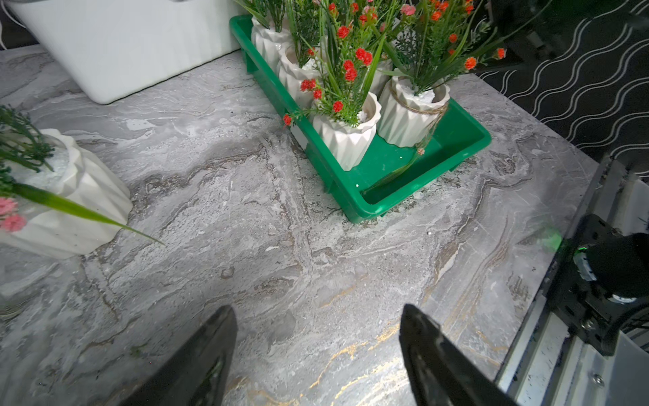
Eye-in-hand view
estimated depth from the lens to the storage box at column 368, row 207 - 23.4 centimetres
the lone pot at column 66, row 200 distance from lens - 15.6 centimetres
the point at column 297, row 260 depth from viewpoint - 25.8 centimetres
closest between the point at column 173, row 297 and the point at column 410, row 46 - the point at column 173, row 297
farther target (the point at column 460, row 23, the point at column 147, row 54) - the point at column 147, row 54
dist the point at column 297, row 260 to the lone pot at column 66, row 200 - 19.2 centimetres
